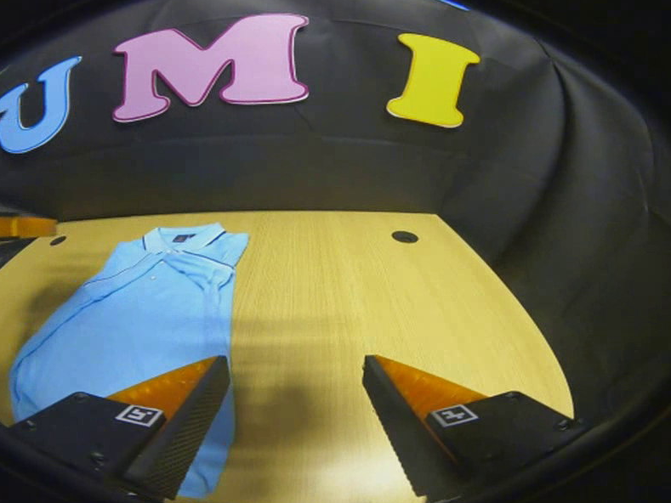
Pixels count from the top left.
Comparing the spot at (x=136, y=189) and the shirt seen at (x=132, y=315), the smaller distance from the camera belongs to the shirt seen at (x=132, y=315).
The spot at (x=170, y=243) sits 48.1cm from the camera.
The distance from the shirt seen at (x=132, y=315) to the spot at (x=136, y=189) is 40.2cm.
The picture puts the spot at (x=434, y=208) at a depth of 68.4cm.
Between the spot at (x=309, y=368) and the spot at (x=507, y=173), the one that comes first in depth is the spot at (x=309, y=368).
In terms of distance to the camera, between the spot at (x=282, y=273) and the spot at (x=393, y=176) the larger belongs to the spot at (x=393, y=176).
